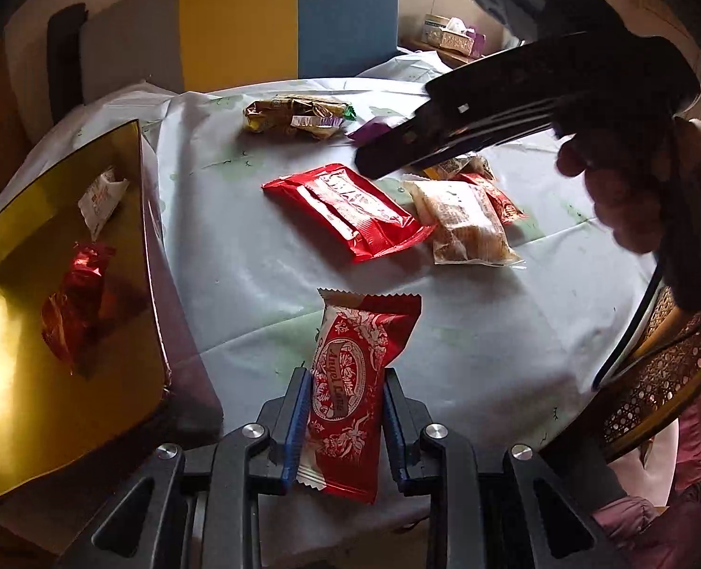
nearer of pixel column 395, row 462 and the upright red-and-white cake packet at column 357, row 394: pixel column 395, row 462
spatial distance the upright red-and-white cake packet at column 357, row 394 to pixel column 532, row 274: 0.175 metres
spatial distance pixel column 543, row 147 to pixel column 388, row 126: 0.364 metres
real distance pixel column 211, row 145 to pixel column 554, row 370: 0.344 metres
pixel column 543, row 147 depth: 0.400 metres
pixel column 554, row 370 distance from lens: 0.147 metres
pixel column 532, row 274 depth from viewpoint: 0.193 metres
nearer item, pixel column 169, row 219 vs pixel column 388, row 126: pixel column 169, row 219
